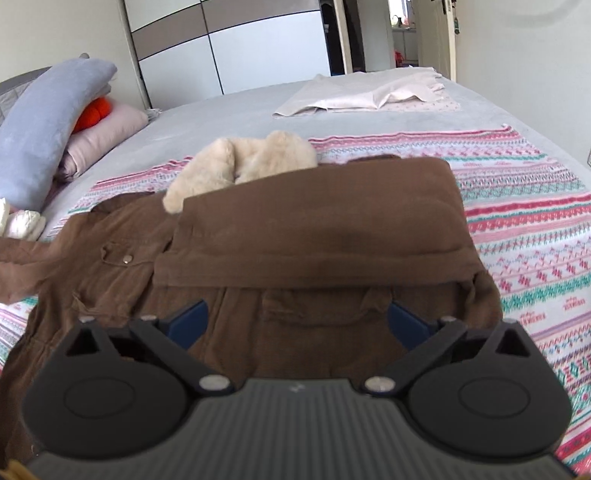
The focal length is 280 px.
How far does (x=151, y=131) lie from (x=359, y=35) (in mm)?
3222

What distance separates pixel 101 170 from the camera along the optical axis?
2.754 ft

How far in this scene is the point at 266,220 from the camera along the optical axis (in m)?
0.349

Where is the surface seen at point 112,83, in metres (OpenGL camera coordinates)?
(-1.475, 1.246, -1.660)

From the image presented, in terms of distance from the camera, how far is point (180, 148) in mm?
769

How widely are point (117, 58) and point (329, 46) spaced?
176.5 cm

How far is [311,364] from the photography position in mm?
206

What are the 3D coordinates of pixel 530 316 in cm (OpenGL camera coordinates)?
(22.9, -7.5, -19.7)

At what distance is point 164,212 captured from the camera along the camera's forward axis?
17.38 inches

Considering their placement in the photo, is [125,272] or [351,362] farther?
[125,272]

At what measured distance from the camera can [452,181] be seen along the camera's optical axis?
322 mm

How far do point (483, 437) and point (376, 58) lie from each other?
4.179 m

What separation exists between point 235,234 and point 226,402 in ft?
0.993

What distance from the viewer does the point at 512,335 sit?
0.069 meters

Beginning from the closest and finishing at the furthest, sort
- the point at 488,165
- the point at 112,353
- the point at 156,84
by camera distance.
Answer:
the point at 112,353
the point at 488,165
the point at 156,84

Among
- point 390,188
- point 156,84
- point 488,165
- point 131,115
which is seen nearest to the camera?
point 390,188

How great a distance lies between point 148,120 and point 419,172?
144.5 centimetres

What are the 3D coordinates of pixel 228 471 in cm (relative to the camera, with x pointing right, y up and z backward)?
(-1.1, -3.8, -3.4)

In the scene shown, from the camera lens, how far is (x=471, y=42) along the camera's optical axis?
1.292 m

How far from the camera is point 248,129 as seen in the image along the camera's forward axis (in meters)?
0.761

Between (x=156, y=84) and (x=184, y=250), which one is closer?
(x=184, y=250)

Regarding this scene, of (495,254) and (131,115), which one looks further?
(131,115)

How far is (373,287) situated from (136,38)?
2774mm
